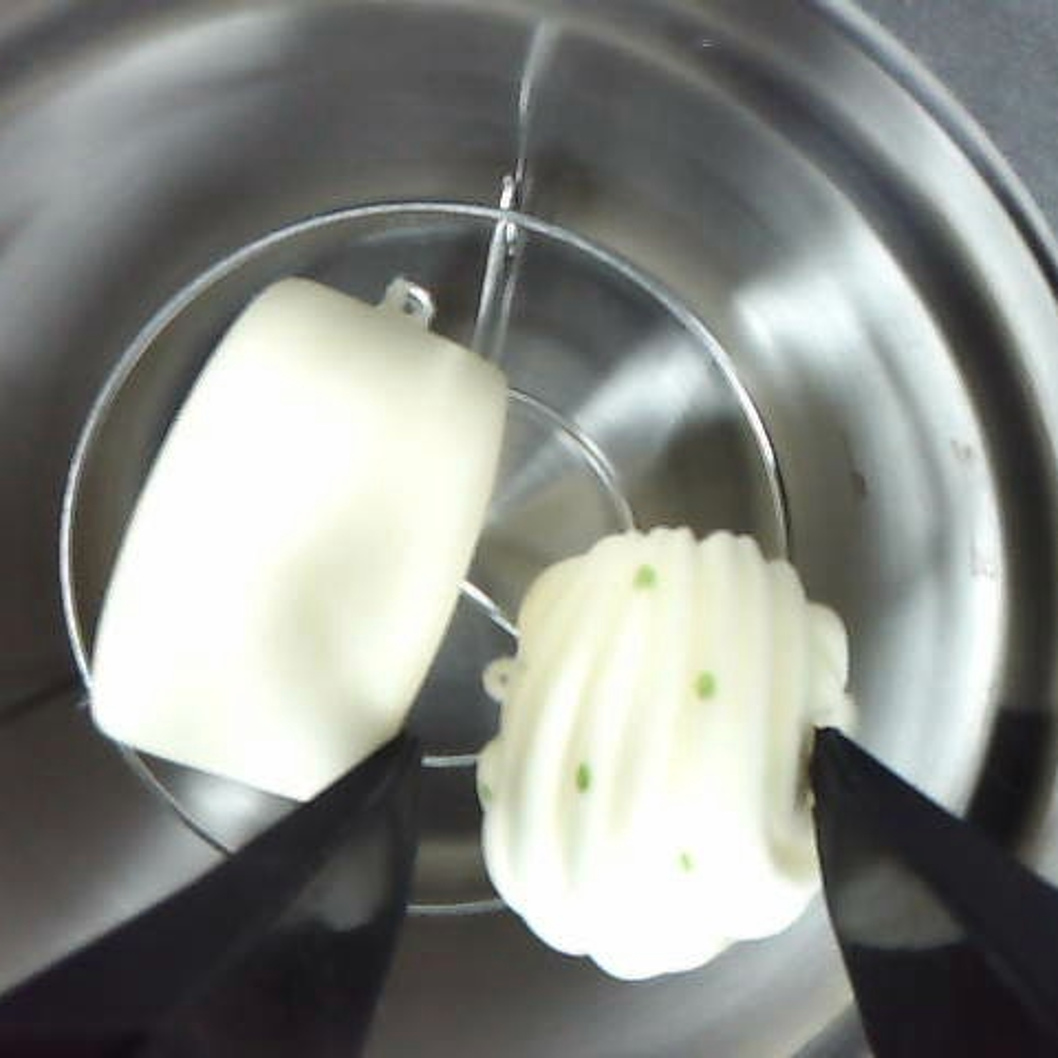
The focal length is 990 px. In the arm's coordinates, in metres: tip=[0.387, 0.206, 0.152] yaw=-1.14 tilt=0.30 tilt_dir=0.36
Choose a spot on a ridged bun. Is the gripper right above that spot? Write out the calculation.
Ridged bun: at (618, 761)
Spot straight below the gripper: (622, 761)
Gap right in the picture ≈ 0.000 m
Gap up in the picture ≈ -0.001 m
Picture right, in the arm's axes = (cos(yaw), sin(yaw)) = (cos(-1.14), sin(-1.14)) = (0.418, -0.909)
Picture up, in the arm's axes = (-sin(yaw), cos(yaw)) = (0.909, 0.418)
Move = gap right × picture right + gap up × picture up = 0.000 × (0.418, -0.909) + (-0.001) × (0.909, 0.418) = (-0.001, 0.000) m
Goal = tip + move = (0.387, 0.206) + (-0.001, 0.000) = (0.386, 0.206) m
Length of the move = √((-0.001)² + 0.000²) = 0.001 m
Lined up (within 0.02 m)? 0.001 < 0.02, so yes
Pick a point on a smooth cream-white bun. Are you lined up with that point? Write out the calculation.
Smooth cream-white bun: at (300, 541)
Spot straight below the gripper: (622, 761)
Gap right in the picture ≈ -0.037 m
Gap up in the picture ≈ 0.028 m
Picture right, in the arm's axes = (cos(yaw), sin(yaw)) = (cos(-1.14), sin(-1.14)) = (0.418, -0.909)
Picture up, in the arm's axes = (-sin(yaw), cos(yaw)) = (0.909, 0.418)
Move = gap right × picture right + gap up × picture up = -0.037 × (0.418, -0.909) + 0.028 × (0.909, 0.418) = (0.010, 0.045) m
Goal = tip + move = (0.387, 0.206) + (0.010, 0.045) = (0.397, 0.251) m
Length of the move = √(0.010² + 0.045²) = 0.046 m
Lined up (within 0.02 m)? 0.046 ≥ 0.02, so no
